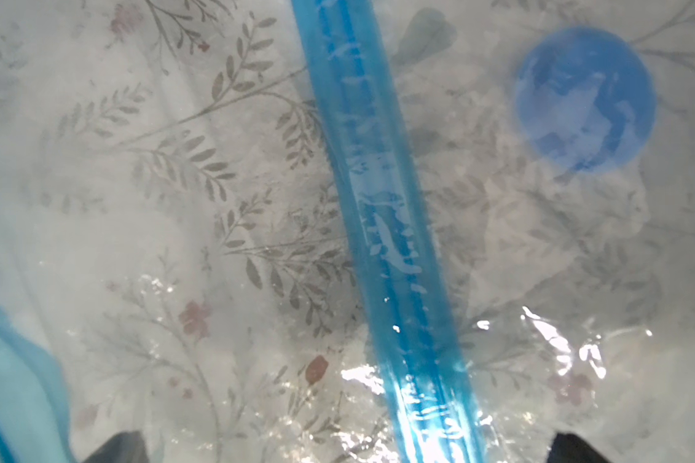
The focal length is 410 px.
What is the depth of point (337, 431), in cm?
15.0
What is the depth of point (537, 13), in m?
0.17
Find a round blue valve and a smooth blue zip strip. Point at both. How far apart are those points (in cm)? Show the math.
Round blue valve: at (585, 82), depth ≈ 16.6 cm
Smooth blue zip strip: at (396, 264), depth ≈ 15.7 cm
Difference across the image ≈ 10.2 cm
Depth difference = 16.6 - 15.7 = 0.9 cm
Total distance = √(difference across the image² + depth difference²) = √(10.2² + 0.9²) = 10.2 cm
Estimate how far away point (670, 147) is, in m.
0.16
